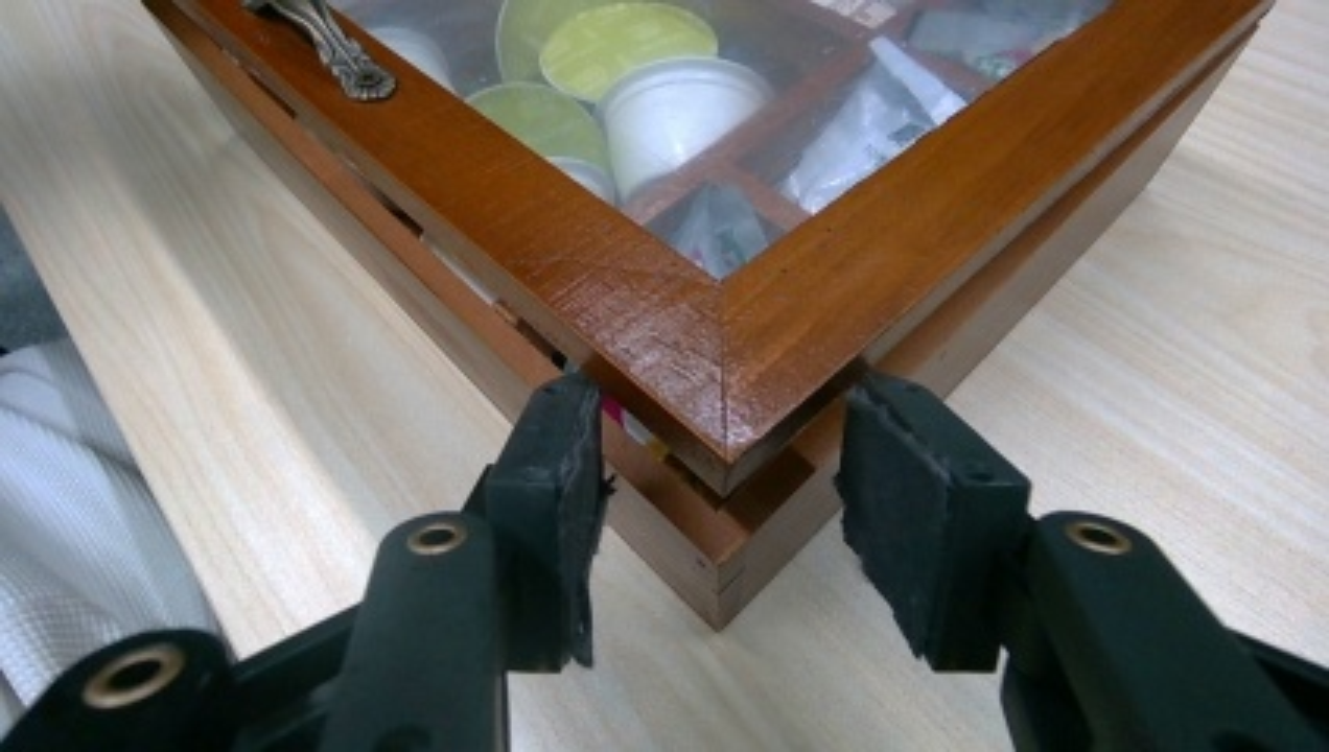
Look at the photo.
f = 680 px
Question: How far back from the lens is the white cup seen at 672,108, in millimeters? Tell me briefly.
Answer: Along the camera's viewing axis, the white cup seen at 672,108 is 172mm out.

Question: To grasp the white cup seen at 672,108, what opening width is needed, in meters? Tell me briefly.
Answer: Width-wise, the white cup seen at 672,108 comes in at 0.040m.

